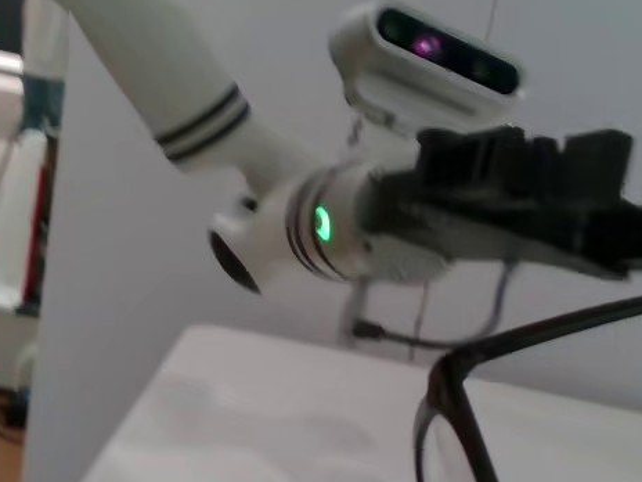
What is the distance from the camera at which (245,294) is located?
795 millimetres

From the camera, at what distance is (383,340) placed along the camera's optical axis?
790 mm

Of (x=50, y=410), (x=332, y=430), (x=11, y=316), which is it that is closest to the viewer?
(x=332, y=430)

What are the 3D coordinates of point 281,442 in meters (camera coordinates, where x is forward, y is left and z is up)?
(0.562, 0.026, -0.135)

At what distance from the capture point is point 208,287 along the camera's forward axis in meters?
0.798

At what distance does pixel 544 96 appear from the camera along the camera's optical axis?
0.736 meters

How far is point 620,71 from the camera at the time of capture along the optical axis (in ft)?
2.384

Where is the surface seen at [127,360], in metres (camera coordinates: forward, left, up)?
(0.821, 0.187, -0.117)

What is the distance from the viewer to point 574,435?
2.241ft

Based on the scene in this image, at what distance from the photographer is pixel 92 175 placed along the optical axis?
0.789m

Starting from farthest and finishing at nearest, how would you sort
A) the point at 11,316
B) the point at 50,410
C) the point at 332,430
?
the point at 11,316 > the point at 50,410 > the point at 332,430

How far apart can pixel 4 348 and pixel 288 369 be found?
49.01 inches

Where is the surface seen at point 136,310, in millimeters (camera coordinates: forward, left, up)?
(810, 177, -67)

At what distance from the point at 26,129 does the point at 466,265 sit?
1330 millimetres

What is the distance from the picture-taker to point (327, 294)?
78.7 centimetres

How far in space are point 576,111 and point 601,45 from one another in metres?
0.059

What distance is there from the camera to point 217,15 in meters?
0.746

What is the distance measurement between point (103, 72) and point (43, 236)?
44.04 inches

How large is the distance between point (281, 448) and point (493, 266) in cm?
30.6

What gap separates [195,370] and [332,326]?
0.611 feet

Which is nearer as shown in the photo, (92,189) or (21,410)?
(92,189)

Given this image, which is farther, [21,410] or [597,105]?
[21,410]
